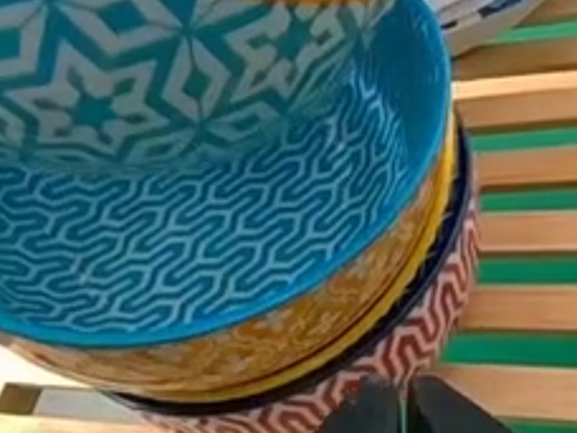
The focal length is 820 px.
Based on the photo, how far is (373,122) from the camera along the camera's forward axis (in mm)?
191

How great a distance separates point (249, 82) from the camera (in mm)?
126

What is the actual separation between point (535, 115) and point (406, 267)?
12.6cm

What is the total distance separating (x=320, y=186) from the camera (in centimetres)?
19.5

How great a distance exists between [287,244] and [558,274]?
10.2cm

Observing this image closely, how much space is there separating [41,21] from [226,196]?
98 mm

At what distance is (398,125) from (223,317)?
0.218 ft

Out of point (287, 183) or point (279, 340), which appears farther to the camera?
point (287, 183)

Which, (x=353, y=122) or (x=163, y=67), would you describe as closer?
(x=163, y=67)

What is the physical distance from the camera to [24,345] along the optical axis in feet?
0.487

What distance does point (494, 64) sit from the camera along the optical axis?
0.981 ft

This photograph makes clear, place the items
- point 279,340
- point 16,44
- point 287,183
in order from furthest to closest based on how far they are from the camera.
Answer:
point 287,183 > point 279,340 > point 16,44

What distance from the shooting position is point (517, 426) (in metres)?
0.219

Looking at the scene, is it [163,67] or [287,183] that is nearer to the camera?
[163,67]

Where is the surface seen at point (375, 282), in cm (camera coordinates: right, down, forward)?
(1.7, 1.3, 16.2)

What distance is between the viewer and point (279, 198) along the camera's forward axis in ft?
0.651

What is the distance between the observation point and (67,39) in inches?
4.36

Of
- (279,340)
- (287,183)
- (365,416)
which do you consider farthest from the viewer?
(287,183)

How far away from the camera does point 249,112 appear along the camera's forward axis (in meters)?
0.132

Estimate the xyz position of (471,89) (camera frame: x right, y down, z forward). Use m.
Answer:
(0.067, -0.046, 0.299)

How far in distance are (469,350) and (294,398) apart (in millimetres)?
87

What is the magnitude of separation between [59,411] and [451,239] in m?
0.169

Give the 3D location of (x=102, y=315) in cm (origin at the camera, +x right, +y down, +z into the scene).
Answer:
(-4.1, 2.2, 18.5)
